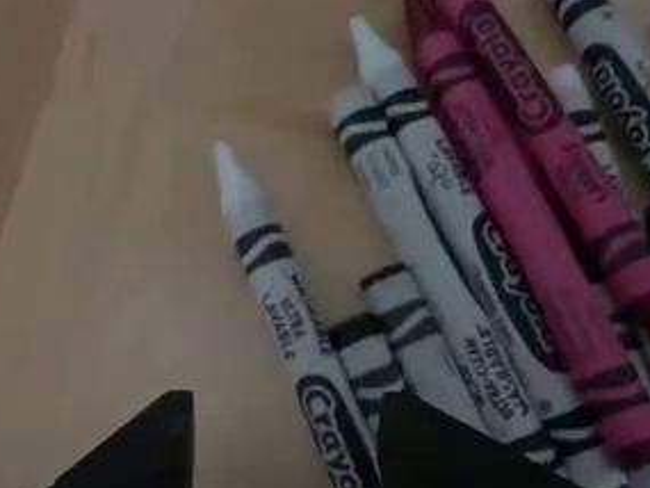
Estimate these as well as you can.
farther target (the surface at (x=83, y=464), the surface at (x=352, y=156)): surface at (x=352, y=156)
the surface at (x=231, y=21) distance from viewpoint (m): 0.143
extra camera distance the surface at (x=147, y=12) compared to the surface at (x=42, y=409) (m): 0.027
